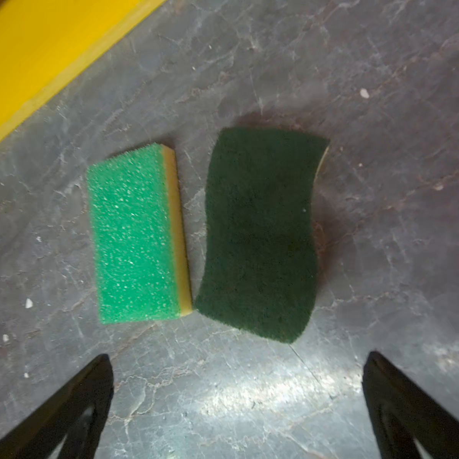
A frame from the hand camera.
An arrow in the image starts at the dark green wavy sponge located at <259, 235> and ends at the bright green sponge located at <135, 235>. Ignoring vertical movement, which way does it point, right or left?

left

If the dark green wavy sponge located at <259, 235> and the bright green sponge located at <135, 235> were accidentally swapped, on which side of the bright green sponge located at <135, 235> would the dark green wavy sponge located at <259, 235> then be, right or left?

left

